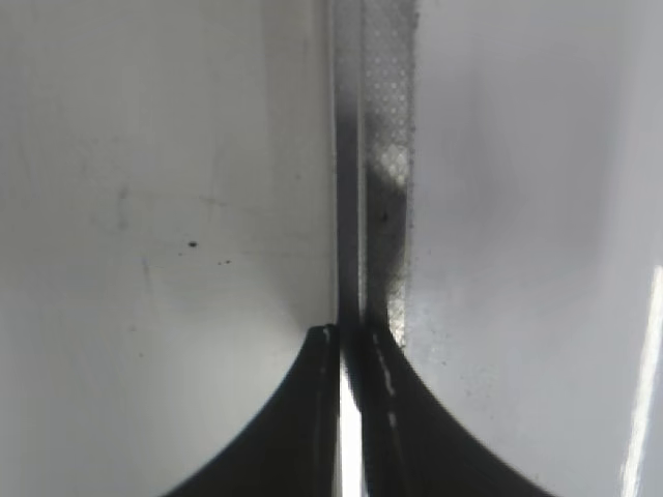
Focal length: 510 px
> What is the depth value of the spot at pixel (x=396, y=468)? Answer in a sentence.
Measured from the camera, the spot at pixel (x=396, y=468) is 2.6 inches away.
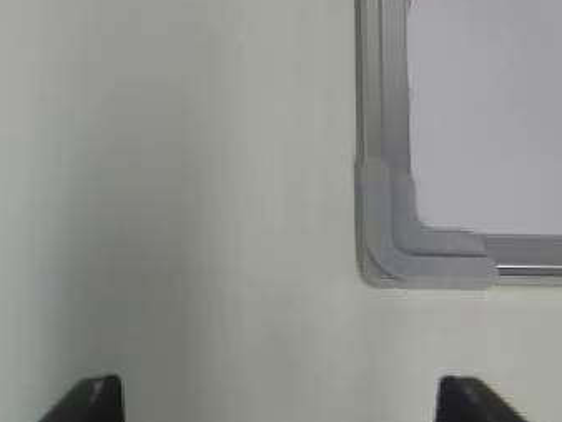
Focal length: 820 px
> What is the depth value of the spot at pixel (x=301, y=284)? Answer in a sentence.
Measured from the camera, the spot at pixel (x=301, y=284) is 12.3 inches away.
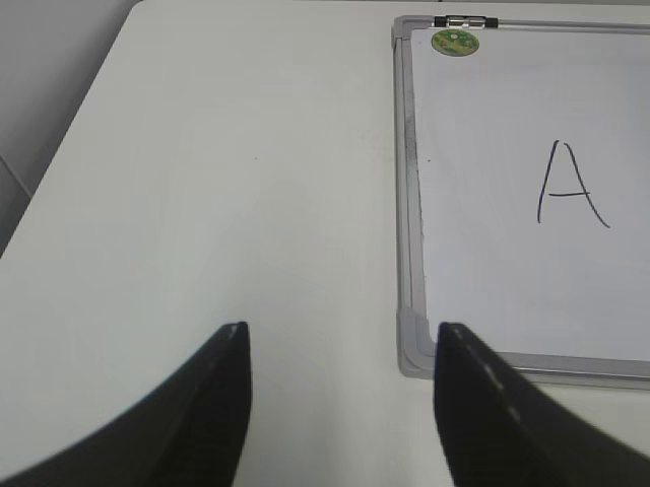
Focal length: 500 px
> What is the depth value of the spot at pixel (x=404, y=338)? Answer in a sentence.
Measured from the camera, the spot at pixel (x=404, y=338) is 14.2 inches away.
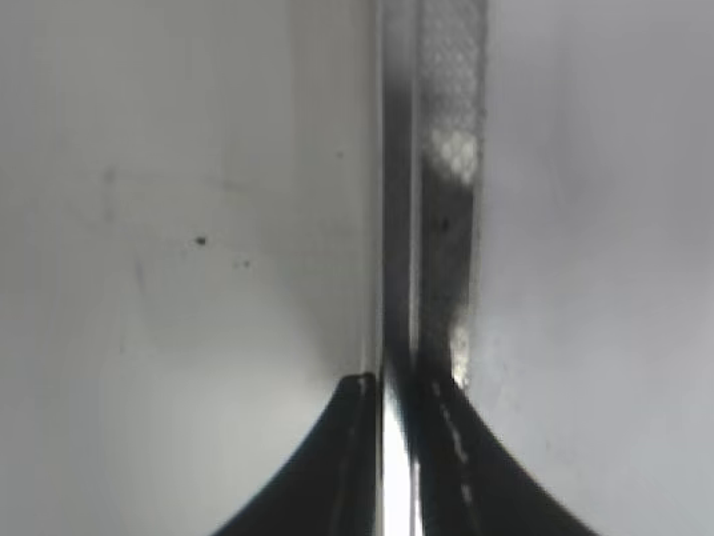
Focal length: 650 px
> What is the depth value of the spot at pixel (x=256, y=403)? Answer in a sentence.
Measured from the camera, the spot at pixel (x=256, y=403) is 5.1 inches away.
